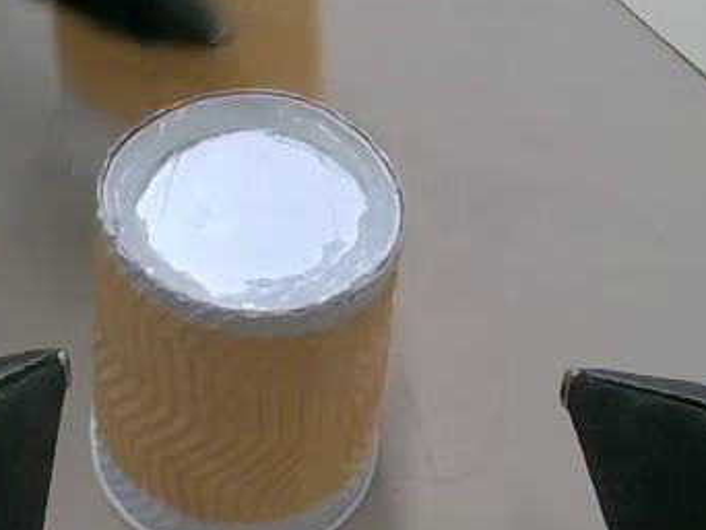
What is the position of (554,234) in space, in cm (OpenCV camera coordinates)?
(6.4, -0.9, 27.2)

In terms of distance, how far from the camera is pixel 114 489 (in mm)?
182

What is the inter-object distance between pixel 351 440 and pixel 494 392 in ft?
0.228

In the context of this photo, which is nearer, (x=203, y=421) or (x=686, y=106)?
(x=203, y=421)

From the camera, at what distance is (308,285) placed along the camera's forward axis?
0.137 metres

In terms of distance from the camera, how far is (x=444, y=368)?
0.228 metres

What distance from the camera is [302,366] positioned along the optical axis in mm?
142

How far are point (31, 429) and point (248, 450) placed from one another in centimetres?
7.3

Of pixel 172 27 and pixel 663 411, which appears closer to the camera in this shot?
pixel 663 411

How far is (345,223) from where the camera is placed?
0.148 metres

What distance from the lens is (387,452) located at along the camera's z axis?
207mm

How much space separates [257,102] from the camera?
0.161m

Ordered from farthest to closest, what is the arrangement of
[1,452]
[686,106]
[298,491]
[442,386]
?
1. [686,106]
2. [442,386]
3. [298,491]
4. [1,452]

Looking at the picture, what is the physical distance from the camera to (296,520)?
172 mm

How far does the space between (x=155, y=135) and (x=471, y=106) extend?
7.24 inches

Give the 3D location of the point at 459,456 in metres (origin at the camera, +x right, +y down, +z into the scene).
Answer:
(0.027, 0.049, 0.209)

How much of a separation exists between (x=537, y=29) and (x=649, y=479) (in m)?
0.297

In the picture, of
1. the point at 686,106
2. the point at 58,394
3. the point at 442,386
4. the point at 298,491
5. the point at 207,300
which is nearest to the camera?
the point at 58,394

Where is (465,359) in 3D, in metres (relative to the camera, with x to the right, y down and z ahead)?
(0.031, 0.027, 0.231)

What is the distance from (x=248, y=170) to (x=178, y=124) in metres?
0.016

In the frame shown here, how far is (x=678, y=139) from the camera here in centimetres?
32.0

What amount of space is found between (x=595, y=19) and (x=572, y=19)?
0.034ft

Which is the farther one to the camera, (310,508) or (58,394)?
(310,508)
